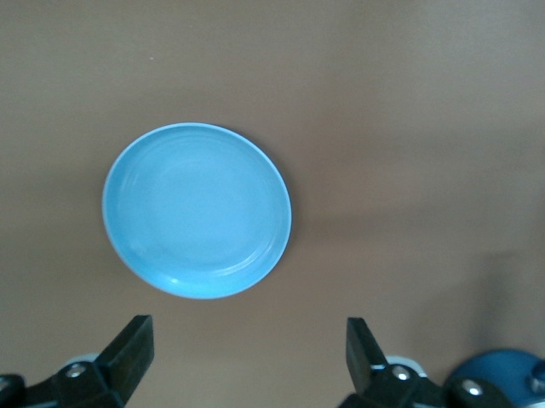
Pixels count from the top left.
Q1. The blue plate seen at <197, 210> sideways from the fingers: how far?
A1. My estimate is 7.2 cm left.

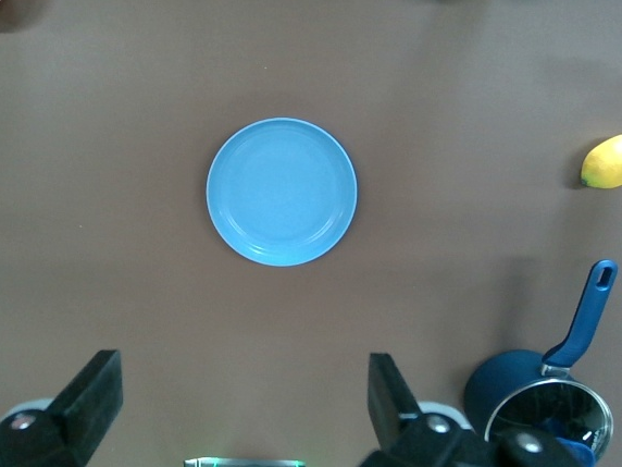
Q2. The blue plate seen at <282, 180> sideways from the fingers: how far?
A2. My estimate is 2.2 cm right.

